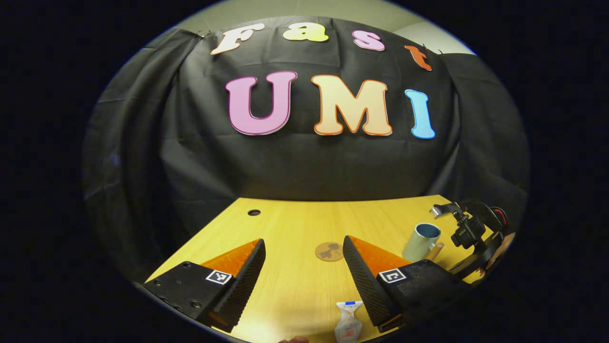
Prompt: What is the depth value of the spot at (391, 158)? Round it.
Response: around 63 cm

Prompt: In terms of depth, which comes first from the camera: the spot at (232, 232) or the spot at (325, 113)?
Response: the spot at (232, 232)

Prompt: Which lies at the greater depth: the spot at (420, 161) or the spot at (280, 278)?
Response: the spot at (420, 161)

